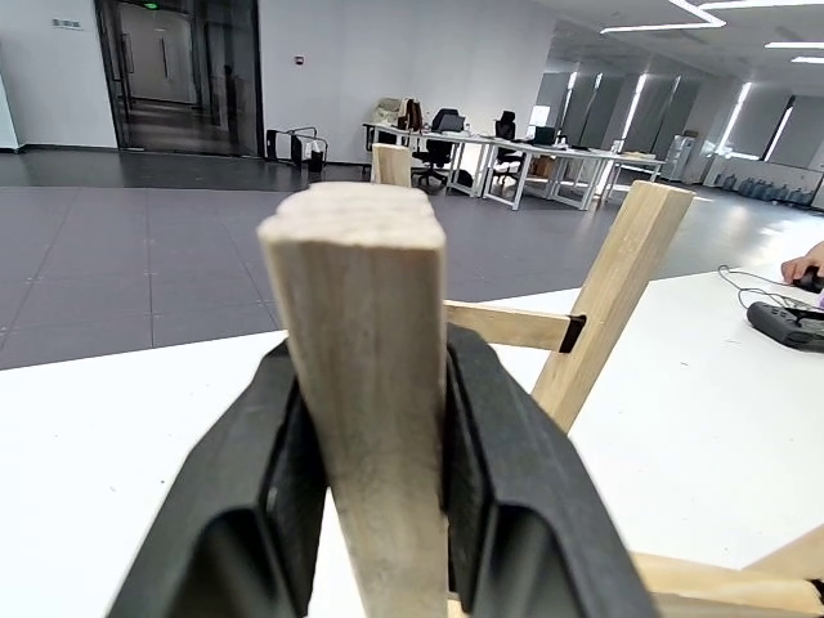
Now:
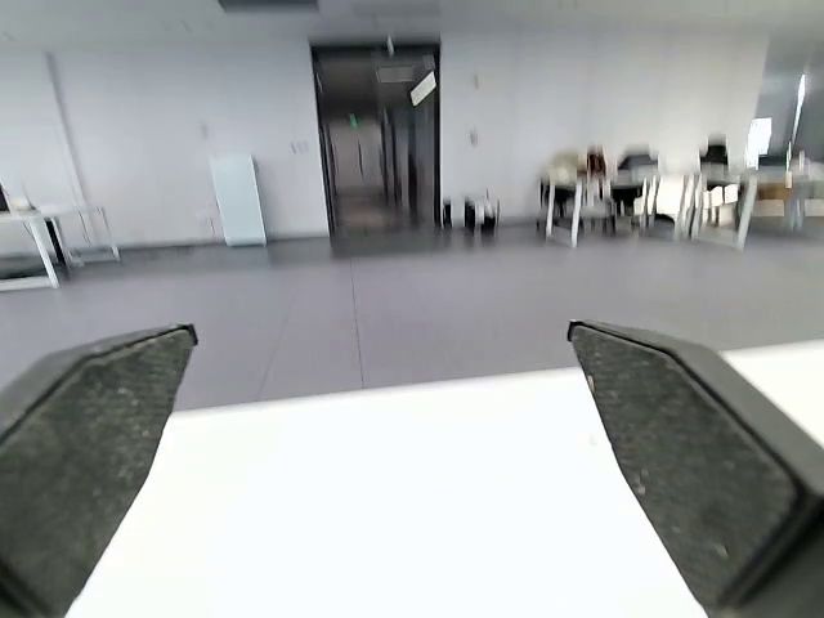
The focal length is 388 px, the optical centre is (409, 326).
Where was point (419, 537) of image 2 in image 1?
[52, 544]
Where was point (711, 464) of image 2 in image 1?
on the gripper
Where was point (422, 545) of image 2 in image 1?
[54, 554]
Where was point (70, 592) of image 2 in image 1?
on the gripper
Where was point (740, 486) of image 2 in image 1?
on the gripper
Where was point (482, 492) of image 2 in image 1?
[172, 468]
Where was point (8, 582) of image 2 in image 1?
on the gripper
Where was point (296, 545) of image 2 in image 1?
out of view
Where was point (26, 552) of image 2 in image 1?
on the gripper
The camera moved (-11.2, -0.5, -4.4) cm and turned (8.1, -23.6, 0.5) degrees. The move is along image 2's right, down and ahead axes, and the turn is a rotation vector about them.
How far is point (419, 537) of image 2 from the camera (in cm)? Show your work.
In image 1: (52, 544)
Lens distortion: small
Without the rotation = (52, 544) rotated by (-8.1, 23.6, -0.5) degrees = (261, 562)
Shift in x = 261 - 419 = -158 px
Pixels from centre = 261 - 409 = -148 px
Depth = (focal length * move right - pixels from centre * move ahead) / shift = (388 * (-11.2) - (-148) * (-4.4)) / (-158) = (-4345.6 - 651.2) / (-158) = -4996.8 / (-158) = 31.6 cm
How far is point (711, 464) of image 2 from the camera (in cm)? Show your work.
In image 1: it moves with the camera, so can't triangulate
Estimated depth: about 5.5 cm
